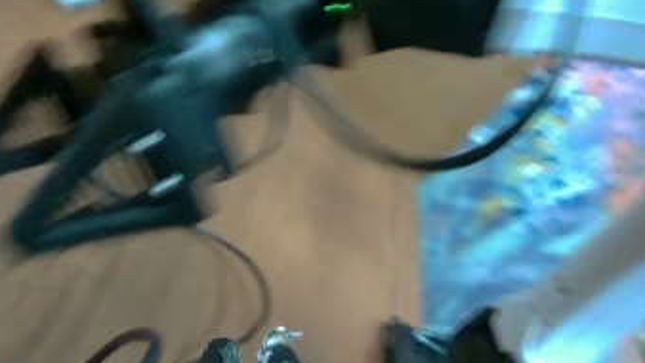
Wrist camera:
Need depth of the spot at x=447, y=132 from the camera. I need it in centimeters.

About 102.7 cm.

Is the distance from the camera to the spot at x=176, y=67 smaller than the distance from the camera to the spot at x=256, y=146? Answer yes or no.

Yes.

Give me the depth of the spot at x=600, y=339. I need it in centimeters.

About 45.7 cm.

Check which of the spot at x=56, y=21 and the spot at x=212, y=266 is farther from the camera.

The spot at x=56, y=21.

